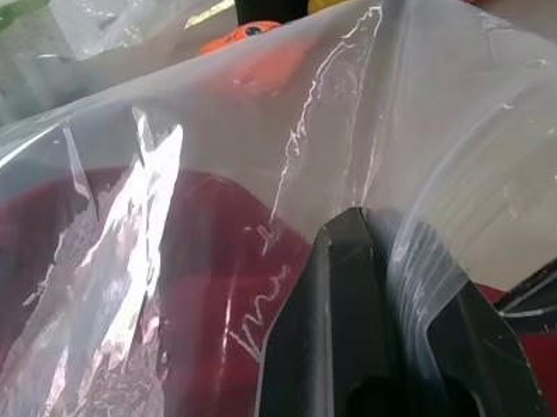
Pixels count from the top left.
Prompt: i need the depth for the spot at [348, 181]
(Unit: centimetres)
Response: 11.9

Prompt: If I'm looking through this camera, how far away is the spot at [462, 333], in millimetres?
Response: 65

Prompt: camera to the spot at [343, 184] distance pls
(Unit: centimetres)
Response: 12.0

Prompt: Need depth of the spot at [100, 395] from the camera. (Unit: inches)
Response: 4.2

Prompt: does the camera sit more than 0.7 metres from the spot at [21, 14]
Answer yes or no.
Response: no

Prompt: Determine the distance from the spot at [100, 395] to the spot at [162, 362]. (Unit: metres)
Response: 0.014

